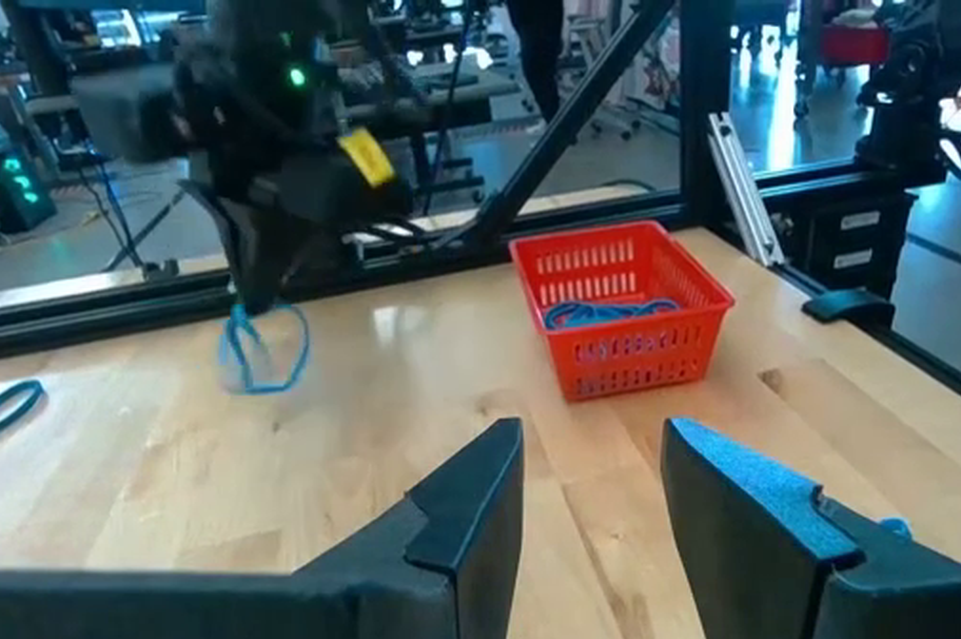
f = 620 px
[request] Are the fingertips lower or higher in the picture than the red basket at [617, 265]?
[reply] lower
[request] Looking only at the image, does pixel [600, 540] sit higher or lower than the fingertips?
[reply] lower
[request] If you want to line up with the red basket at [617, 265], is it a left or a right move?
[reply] right
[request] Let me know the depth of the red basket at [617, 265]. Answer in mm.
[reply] 474 millimetres
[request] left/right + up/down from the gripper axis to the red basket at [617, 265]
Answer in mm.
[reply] right 48 millimetres and down 46 millimetres
